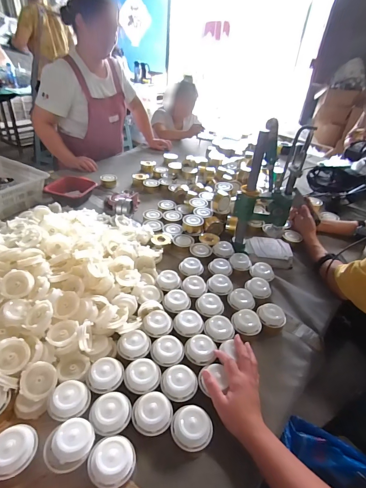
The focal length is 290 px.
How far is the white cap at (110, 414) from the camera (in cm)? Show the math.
Opposite edges: (110, 392), (110, 435)
Physical size: about 7.0 cm
Size in pixels = 435 - 392 = 43 px
Distance = focal length * physical size / size in pixels = 290 * 7.0 / 43 = 47.2 cm
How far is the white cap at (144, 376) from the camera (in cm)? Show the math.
Opposite edges: (123, 376), (161, 376)
Physical size: about 6.7 cm
Size in pixels = 161 - 123 = 38 px
Distance = focal length * physical size / size in pixels = 290 * 6.7 / 38 = 51.1 cm
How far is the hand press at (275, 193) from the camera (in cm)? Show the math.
Opposite edges: (276, 122), (235, 251)
Physical size: about 38.2 cm
Size in pixels = sqrt((276 - 235)^2 + (251 - 122)^2) = 135 px
Distance = focal length * physical size / size in pixels = 290 * 38.2 / 135 = 82.1 cm
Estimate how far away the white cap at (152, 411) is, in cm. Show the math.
Opposite edges: (152, 391), (152, 436)
Physical size: about 7.5 cm
Size in pixels = 436 - 391 = 45 px
Distance = focal length * physical size / size in pixels = 290 * 7.5 / 45 = 48.3 cm
